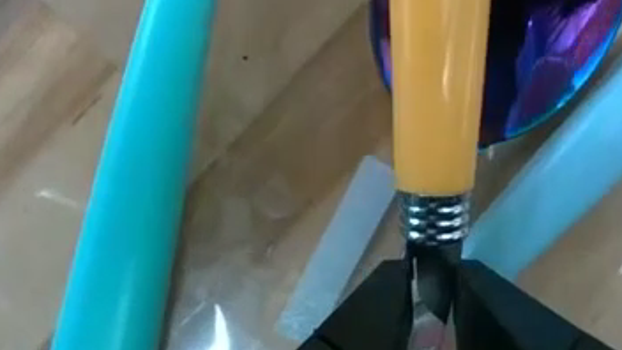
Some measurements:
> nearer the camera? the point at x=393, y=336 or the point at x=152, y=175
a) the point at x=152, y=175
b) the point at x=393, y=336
b
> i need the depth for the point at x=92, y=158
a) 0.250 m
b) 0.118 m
b
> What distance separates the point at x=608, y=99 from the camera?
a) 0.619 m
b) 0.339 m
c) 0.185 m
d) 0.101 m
d
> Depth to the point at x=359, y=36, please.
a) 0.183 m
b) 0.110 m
b
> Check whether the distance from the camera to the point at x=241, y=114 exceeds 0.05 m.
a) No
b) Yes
b
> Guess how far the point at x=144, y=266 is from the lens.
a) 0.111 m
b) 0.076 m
a
